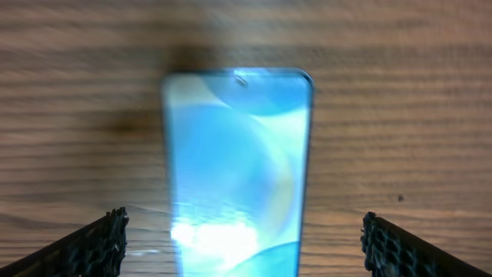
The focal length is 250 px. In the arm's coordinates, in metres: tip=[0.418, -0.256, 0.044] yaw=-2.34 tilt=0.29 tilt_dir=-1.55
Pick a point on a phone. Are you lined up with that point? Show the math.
Phone: pixel (236, 110)
Spot straight below the gripper: (229, 182)
Gap right in the picture ≈ 0.003 m
Gap up in the picture ≈ 0.040 m
Picture right, in the arm's axes = (cos(yaw), sin(yaw)) = (cos(-2.34), sin(-2.34)) = (-0.696, -0.718)
Picture up, in the arm's axes = (-sin(yaw), cos(yaw)) = (0.718, -0.696)
Move = gap right × picture right + gap up × picture up = 0.003 × (-0.696, -0.718) + 0.040 × (0.718, -0.696) = (0.027, -0.030) m
New position = tip + move = (0.418, -0.256) + (0.027, -0.030) = (0.445, -0.286) m
Distance to move = √(0.027² + (-0.030)²) = 0.040 m
Lined up (within 0.02 m)? 0.040 ≥ 0.02, so no
